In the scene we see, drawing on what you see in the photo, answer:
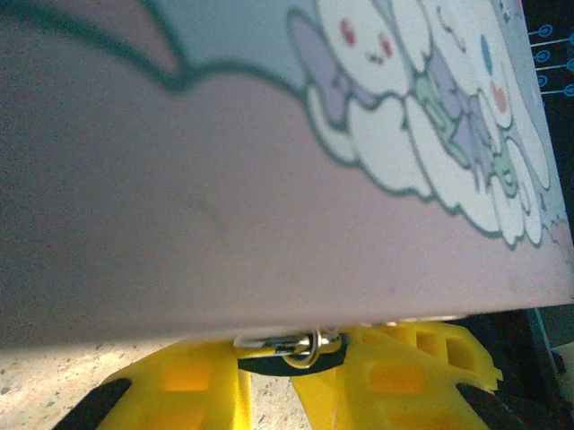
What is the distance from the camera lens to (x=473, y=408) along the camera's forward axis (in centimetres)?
5.5

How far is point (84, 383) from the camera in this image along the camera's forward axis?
11.3cm

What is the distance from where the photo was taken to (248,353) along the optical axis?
72 millimetres

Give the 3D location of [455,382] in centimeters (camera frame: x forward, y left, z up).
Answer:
(6.2, -3.0, -3.0)

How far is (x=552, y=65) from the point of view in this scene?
0.524 meters

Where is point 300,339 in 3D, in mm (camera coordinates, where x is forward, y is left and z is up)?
(72, -3, -26)

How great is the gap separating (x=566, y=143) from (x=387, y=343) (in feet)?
2.018

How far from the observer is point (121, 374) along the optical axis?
6.5 cm

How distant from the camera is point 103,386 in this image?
0.061 m

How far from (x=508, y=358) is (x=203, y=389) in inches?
4.51

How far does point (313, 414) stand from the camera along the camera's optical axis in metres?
0.113

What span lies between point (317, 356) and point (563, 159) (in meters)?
0.625

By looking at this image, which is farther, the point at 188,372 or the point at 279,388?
the point at 279,388

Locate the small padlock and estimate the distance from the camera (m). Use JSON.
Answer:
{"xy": [269, 344], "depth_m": 0.071}

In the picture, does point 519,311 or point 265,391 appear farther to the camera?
point 265,391

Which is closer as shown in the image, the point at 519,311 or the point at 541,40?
the point at 519,311

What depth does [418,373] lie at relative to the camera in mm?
69

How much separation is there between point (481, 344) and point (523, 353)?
0.018 meters
